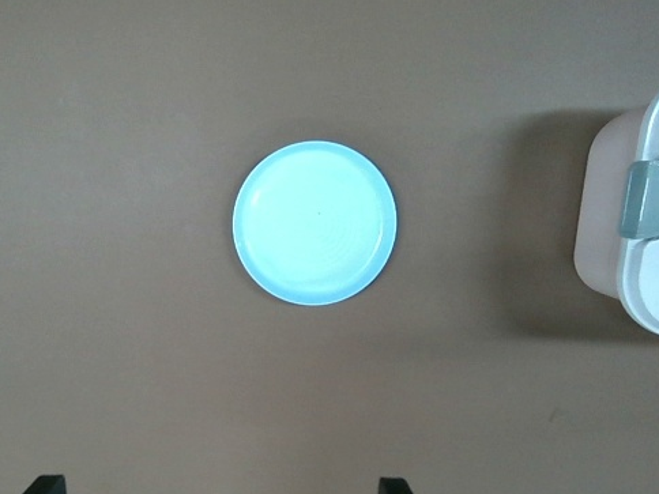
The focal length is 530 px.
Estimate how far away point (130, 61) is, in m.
0.599
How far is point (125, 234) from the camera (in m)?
0.636
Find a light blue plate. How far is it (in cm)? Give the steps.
Position in the image: (315, 221)
Edges: (233, 223), (396, 223)
Span in the image = 396 - 233 = 163 px
True span ≈ 18.6 cm
Distance from the camera = focal length × true span / span in the image = 530 × 18.6 / 163 = 60.5 cm
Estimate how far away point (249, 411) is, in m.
0.667
